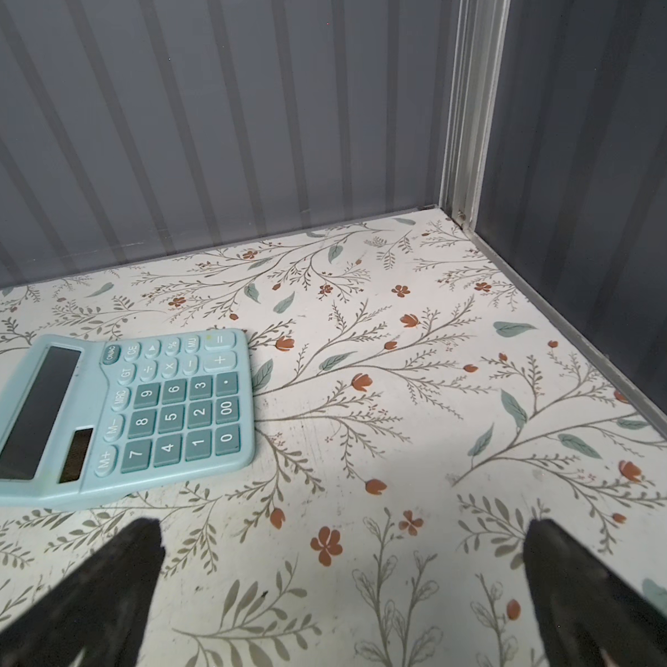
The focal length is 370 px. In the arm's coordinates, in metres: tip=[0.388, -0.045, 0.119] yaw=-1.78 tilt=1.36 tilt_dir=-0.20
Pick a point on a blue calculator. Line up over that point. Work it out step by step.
Blue calculator: pixel (120, 418)
Going straight down, the gripper lands at: (353, 658)
Gap right in the picture ~ -0.142 m
Gap up in the picture ~ 0.108 m
Picture right, in the arm's axes = (cos(yaw), sin(yaw)) = (cos(-1.78), sin(-1.78)) = (-0.208, -0.978)
Picture up, in the arm's axes = (-sin(yaw), cos(yaw)) = (0.978, -0.208)
Move = gap right * picture right + gap up * picture up = -0.142 * (-0.208, -0.978) + 0.108 * (0.978, -0.208) = (0.135, 0.116) m
Target = tip + move = (0.388, -0.045) + (0.135, 0.116) = (0.523, 0.071) m
Distance to move = sqrt(0.135**2 + 0.116**2) = 0.178 m
Lined up before moving (within 0.02 m)? 0.178 >= 0.02, so no
